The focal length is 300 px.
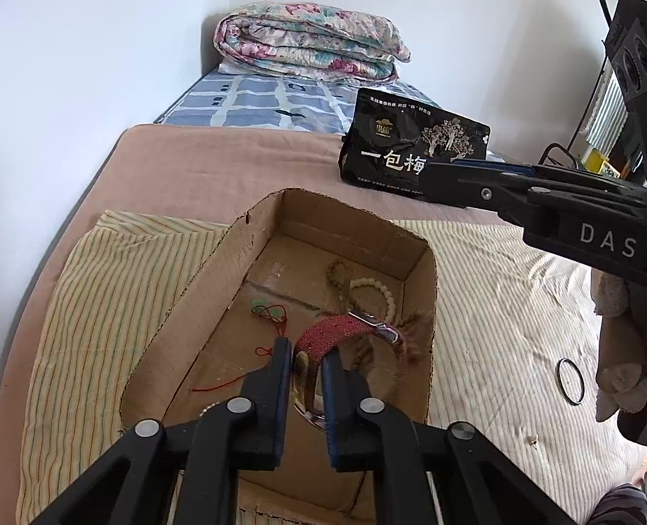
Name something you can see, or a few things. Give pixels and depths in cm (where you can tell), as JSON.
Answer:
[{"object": "white bead bracelet", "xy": [376, 291]}, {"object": "green pendant", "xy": [270, 312], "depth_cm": 25.8}, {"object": "striped cloth", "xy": [497, 306], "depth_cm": 33.3}, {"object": "black snack bag", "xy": [410, 156], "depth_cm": 42.9}, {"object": "red woven bracelet", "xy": [332, 335]}, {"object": "black ring", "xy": [570, 382]}]

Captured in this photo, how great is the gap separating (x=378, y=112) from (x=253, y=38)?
81.8cm

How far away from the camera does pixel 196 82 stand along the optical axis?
82.9 cm

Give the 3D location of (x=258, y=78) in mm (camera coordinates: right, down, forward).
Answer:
(-220, -659, 898)

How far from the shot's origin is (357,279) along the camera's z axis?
0.307 metres

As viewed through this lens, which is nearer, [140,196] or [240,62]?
[140,196]

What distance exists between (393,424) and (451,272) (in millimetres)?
322

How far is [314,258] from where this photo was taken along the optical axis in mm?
312

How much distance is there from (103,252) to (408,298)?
327 mm

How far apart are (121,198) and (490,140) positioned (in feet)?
7.195

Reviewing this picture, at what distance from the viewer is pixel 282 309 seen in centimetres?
26.3

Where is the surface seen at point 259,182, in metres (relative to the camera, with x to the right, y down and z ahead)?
(-0.089, -0.114, 0.406)

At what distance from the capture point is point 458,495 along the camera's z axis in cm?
4.8

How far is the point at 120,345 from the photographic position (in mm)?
203

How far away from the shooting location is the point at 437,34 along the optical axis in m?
1.217

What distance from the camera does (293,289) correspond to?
0.280m

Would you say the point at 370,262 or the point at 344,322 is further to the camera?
the point at 370,262

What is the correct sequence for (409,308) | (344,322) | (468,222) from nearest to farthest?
(344,322)
(409,308)
(468,222)
